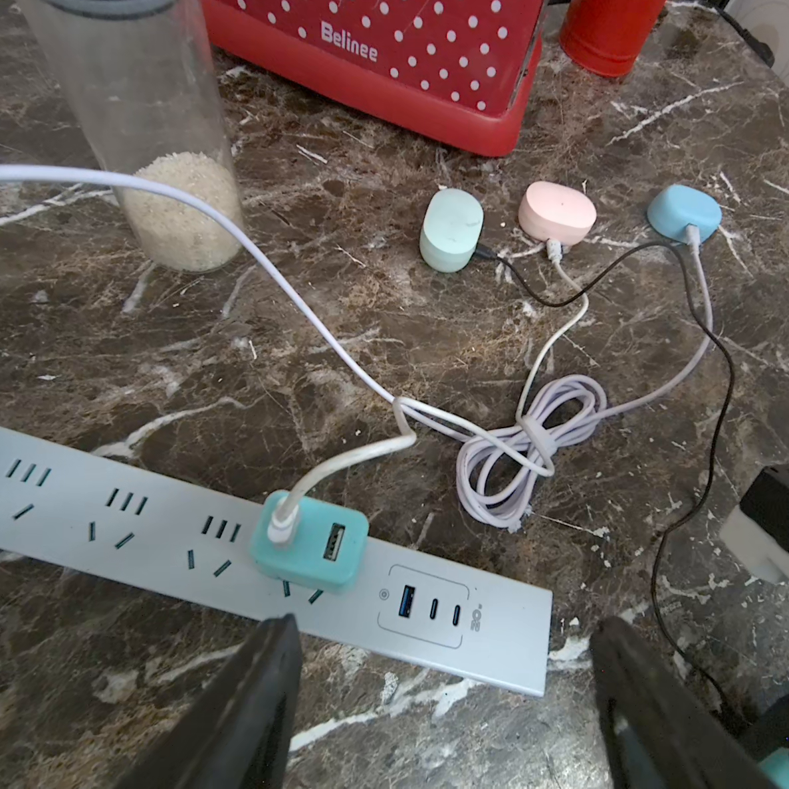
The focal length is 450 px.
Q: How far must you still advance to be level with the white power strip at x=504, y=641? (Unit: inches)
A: Approximately 3in.
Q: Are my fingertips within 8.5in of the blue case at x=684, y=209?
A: Nope.
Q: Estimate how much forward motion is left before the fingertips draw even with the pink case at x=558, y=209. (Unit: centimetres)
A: Approximately 30cm.
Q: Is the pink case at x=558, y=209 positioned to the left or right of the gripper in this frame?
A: Right.
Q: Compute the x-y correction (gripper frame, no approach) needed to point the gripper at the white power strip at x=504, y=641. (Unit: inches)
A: Right by 1in, down by 4in.
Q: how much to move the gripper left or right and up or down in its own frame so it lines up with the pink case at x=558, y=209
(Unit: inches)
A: Right by 4in, up by 2in.
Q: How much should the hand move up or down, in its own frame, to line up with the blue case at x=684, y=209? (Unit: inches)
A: Up by 2in.
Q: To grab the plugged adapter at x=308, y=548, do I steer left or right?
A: Left.
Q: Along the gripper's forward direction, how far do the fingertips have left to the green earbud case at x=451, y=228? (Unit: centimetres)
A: Approximately 26cm.
